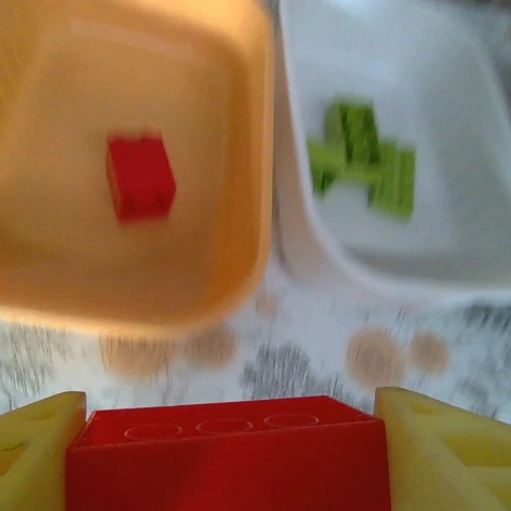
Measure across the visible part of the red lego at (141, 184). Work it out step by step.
Real span ≈ 4.6 cm
Edges: (136, 138), (146, 218)
Apparent span = √((146 − 136)² + (218 − 138)²) = 81 px
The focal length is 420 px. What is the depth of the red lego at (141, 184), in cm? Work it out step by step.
Depth = focal length × real span ÷ apparent span = 420 × 4.6 ÷ 81 = 23.9 cm
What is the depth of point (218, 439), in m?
0.07
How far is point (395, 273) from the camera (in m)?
0.29
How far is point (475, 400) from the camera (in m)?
0.27
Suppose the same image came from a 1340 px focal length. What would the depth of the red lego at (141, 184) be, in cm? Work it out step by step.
Depth = focal length × real span ÷ apparent span = 1340 × 4.6 ÷ 81 = 76.1 cm
